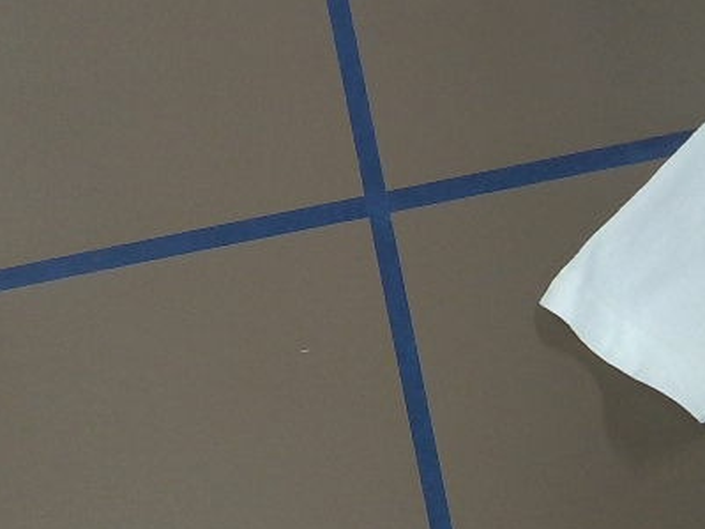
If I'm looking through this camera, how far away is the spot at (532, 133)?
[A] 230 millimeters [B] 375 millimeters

B

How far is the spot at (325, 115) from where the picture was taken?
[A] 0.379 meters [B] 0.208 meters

A

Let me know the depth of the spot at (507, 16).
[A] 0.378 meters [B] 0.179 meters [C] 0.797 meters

A

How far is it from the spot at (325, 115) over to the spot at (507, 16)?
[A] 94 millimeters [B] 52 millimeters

A

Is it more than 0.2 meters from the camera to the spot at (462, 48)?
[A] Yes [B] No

A

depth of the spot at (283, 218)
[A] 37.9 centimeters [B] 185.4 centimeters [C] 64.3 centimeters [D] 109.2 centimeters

A

